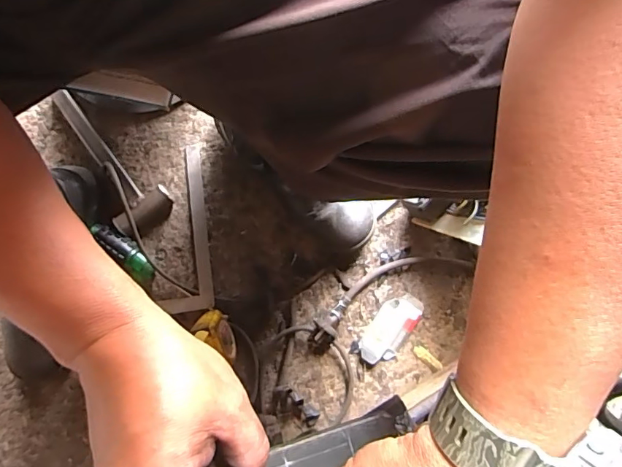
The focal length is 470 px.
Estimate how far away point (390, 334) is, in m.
0.660
